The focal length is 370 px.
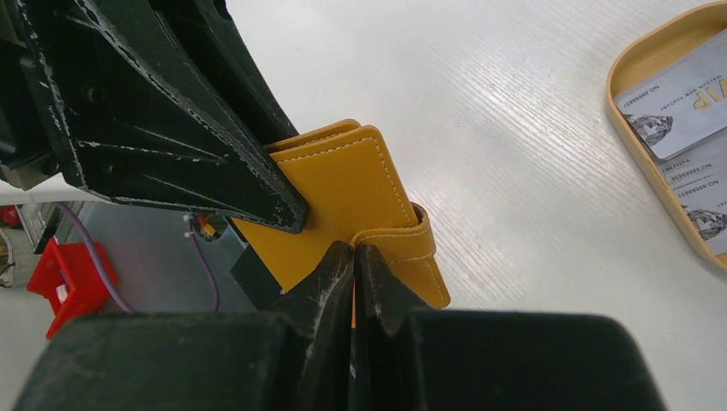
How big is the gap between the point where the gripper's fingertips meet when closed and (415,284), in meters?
0.029

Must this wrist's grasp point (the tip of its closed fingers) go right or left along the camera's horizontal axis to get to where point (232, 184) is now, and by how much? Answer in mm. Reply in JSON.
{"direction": "left", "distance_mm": 43}

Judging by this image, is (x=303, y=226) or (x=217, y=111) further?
(x=303, y=226)

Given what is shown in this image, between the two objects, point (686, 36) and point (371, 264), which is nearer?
point (371, 264)

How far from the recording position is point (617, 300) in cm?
30.8

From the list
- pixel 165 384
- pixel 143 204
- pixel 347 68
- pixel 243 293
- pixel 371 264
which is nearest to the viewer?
pixel 165 384

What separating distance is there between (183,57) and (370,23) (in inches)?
14.19

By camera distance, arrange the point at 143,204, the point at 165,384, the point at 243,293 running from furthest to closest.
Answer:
the point at 243,293 → the point at 143,204 → the point at 165,384

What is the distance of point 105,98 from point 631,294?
0.375m

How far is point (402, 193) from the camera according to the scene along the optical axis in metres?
0.130

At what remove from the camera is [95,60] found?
0.370 feet

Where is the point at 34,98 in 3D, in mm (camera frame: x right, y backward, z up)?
(-100, -113, 32)

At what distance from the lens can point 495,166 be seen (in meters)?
0.357

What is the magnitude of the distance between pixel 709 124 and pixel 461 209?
0.195m

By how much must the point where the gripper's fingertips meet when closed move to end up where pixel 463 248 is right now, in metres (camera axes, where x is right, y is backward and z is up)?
(0.106, -0.224, -0.027)

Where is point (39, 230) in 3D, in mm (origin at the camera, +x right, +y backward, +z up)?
(-754, -859, -63)

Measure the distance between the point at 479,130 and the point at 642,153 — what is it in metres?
0.137

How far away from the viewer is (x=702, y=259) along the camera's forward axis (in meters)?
0.281

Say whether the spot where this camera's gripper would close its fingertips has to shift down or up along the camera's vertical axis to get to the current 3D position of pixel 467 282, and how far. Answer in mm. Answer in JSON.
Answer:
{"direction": "down", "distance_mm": 61}

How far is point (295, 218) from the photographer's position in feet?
0.443

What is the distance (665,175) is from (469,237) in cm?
16.5

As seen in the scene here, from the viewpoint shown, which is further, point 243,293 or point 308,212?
point 243,293

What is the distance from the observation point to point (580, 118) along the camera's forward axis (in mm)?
321

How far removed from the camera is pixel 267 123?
136 mm

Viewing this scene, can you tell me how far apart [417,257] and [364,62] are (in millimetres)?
344

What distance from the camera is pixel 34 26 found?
3.85 inches

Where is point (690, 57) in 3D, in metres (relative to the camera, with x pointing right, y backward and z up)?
(0.239, -0.265, 0.106)
